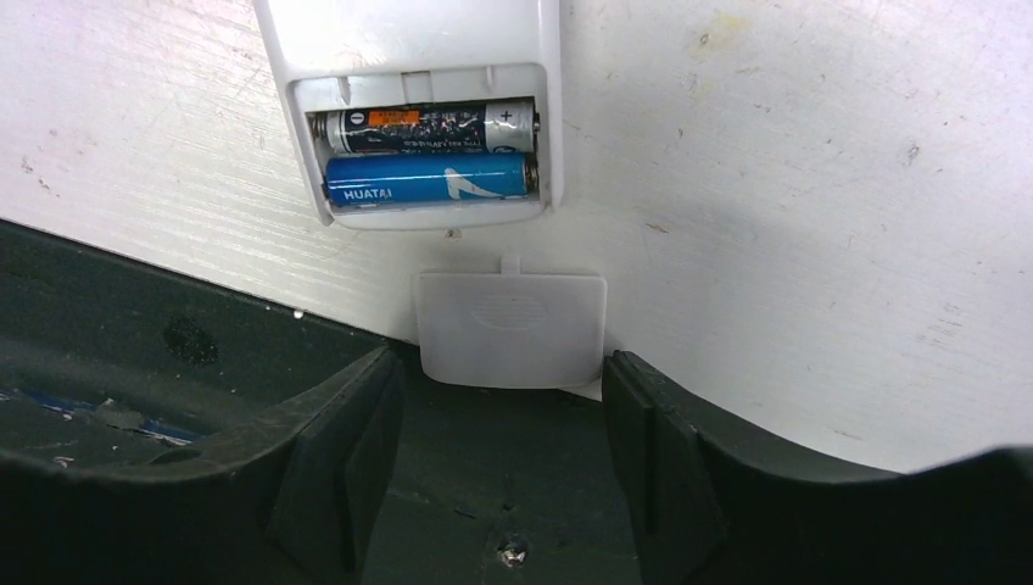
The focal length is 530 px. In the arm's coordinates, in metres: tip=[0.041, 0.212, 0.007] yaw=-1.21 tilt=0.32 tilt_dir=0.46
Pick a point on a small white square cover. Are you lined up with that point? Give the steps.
Small white square cover: pixel (511, 326)
Where the gripper would land: (502, 356)
Error right in the image ≈ 0.002 m
Error up in the image ≈ 0.011 m
Image right, in the arm's axes = (cos(yaw), sin(yaw)) = (cos(-1.21), sin(-1.21)) = (0.353, -0.936)
Image up, in the arm's axes = (-sin(yaw), cos(yaw)) = (0.936, 0.353)
Move = error right * image right + error up * image up = 0.002 * (0.353, -0.936) + 0.011 * (0.936, 0.353) = (0.011, 0.002) m
Goal = tip + move = (0.041, 0.212) + (0.011, 0.002) = (0.052, 0.214) m
Length of the move = sqrt(0.011^2 + 0.002^2) = 0.011 m
Lined up (within 0.02 m)? 0.011 < 0.02, so yes
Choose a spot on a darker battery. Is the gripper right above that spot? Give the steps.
Darker battery: pixel (489, 127)
Where the gripper would land: (502, 356)
Error right in the image ≈ -0.001 m
Error up in the image ≈ 0.068 m
Image right, in the arm's axes = (cos(yaw), sin(yaw)) = (cos(-1.21), sin(-1.21)) = (0.353, -0.936)
Image up, in the arm's axes = (-sin(yaw), cos(yaw)) = (0.936, 0.353)
Move = error right * image right + error up * image up = -0.001 * (0.353, -0.936) + 0.068 * (0.936, 0.353) = (0.063, 0.025) m
Goal = tip + move = (0.041, 0.212) + (0.063, 0.025) = (0.104, 0.237) m
Length of the move = sqrt(0.063^2 + 0.025^2) = 0.068 m
Lined up (within 0.02 m)? 0.068 >= 0.02, so no
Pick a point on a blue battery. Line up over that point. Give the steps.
Blue battery: pixel (392, 177)
Where the gripper would land: (502, 356)
Error right in the image ≈ -0.021 m
Error up in the image ≈ 0.057 m
Image right, in the arm's axes = (cos(yaw), sin(yaw)) = (cos(-1.21), sin(-1.21)) = (0.353, -0.936)
Image up, in the arm's axes = (-sin(yaw), cos(yaw)) = (0.936, 0.353)
Move = error right * image right + error up * image up = -0.021 * (0.353, -0.936) + 0.057 * (0.936, 0.353) = (0.046, 0.040) m
Goal = tip + move = (0.041, 0.212) + (0.046, 0.040) = (0.087, 0.252) m
Length of the move = sqrt(0.046^2 + 0.040^2) = 0.061 m
Lined up already (within 0.02 m)? 0.061 >= 0.02, so no
